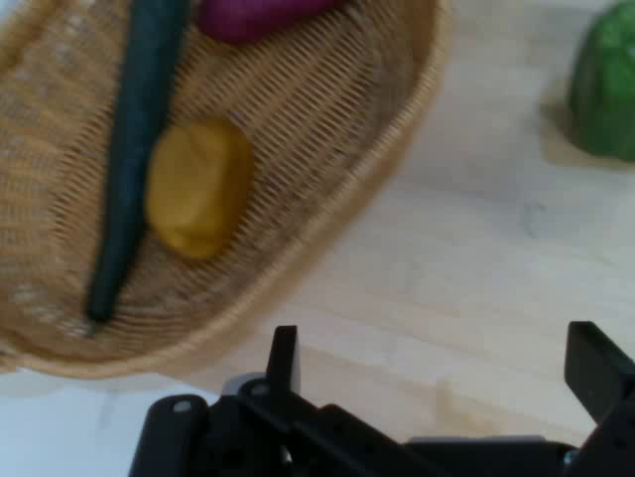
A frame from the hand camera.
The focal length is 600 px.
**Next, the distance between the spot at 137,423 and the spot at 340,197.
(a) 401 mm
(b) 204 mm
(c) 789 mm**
b

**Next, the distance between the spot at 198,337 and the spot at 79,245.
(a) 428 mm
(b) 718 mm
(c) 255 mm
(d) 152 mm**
d

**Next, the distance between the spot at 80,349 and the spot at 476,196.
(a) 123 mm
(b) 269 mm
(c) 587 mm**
b

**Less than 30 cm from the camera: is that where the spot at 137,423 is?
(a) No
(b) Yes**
a

